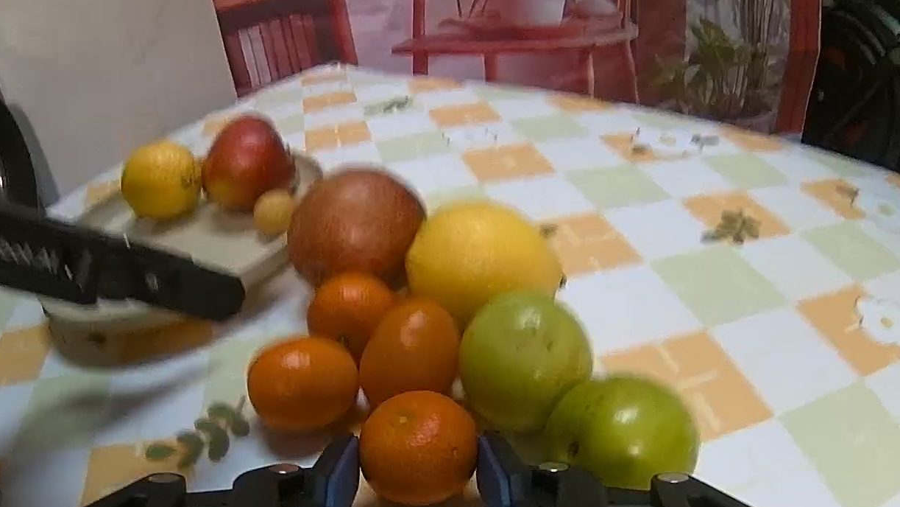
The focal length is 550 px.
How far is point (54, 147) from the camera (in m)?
1.104
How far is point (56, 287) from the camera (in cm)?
11.4
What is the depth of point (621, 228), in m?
0.287
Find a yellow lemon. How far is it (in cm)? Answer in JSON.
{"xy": [472, 253], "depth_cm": 20.4}
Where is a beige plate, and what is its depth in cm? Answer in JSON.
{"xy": [218, 239], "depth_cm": 32.1}
